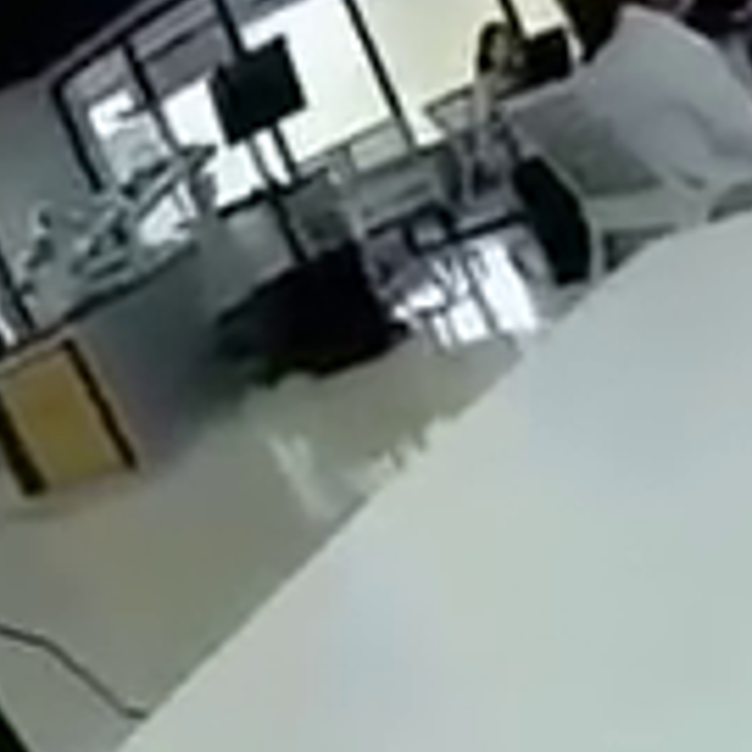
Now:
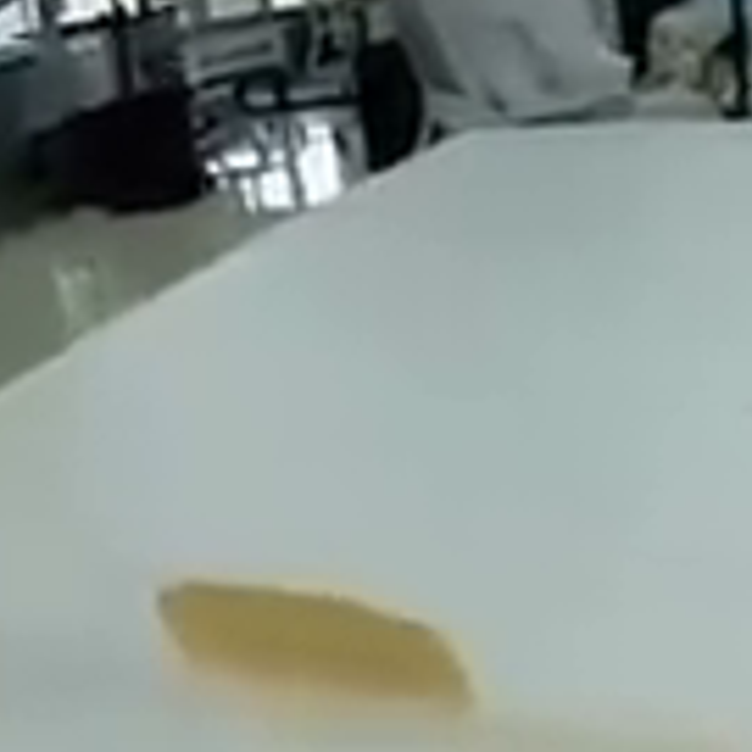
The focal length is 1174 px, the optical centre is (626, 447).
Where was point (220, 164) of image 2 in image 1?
[407, 308]
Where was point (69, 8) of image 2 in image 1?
[221, 190]
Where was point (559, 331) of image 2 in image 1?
out of view
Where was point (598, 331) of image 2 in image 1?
out of view
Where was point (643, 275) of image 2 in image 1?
out of view
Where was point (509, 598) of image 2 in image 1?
out of view
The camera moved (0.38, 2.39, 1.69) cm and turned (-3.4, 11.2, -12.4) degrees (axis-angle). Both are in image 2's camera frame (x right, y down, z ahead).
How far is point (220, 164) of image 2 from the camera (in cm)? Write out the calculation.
In image 1: (407, 308)
Lens distortion: too large to triangulate
Estimated depth ≈ 456.4 cm
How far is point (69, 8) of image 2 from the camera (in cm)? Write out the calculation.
In image 1: (221, 190)
Lens distortion: too large to triangulate
Estimated depth ≈ 459.0 cm
